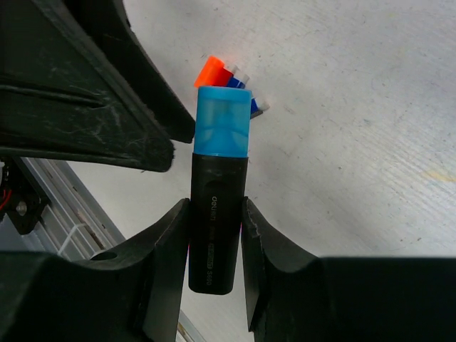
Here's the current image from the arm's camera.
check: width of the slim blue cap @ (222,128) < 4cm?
Yes.
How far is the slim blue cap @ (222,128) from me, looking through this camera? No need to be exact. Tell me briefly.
The slim blue cap @ (222,128) sits about 13cm away.
